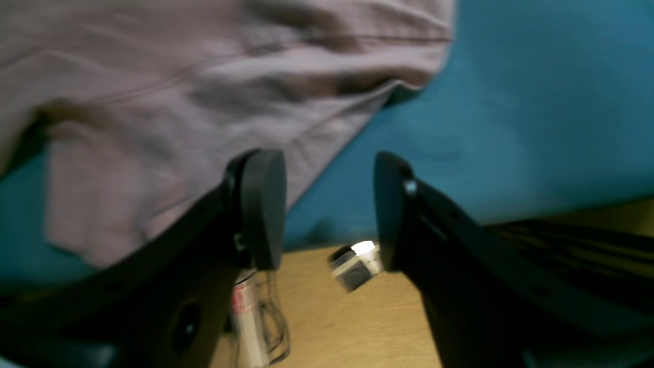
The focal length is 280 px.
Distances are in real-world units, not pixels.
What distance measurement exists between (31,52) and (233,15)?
0.12 metres

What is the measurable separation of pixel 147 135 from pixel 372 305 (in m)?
0.88

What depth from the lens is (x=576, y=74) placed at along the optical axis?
0.15 m

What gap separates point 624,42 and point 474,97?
0.301 feet

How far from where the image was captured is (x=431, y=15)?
15.0 centimetres

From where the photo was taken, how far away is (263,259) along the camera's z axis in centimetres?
8.9

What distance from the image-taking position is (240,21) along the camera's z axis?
0.502 ft

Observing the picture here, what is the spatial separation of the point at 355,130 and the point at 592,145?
132 millimetres

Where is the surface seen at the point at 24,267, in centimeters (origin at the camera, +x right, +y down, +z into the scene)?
(-18.0, 4.9, 16.3)

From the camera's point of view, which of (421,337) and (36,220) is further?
(421,337)

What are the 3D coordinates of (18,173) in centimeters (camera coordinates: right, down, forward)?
(-18.2, -0.6, 16.1)

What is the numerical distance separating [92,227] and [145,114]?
0.07 m

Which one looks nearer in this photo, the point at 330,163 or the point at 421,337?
the point at 330,163

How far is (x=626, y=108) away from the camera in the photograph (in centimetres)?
15.3

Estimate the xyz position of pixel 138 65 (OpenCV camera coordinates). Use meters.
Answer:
(-0.105, -0.066, 0.154)

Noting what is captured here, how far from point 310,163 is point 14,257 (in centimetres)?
18.6

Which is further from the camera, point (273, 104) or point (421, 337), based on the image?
point (421, 337)

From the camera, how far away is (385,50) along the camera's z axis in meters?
0.15

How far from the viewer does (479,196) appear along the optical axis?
0.503 feet

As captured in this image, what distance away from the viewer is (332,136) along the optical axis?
0.493 ft

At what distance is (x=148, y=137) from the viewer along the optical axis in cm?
15.6
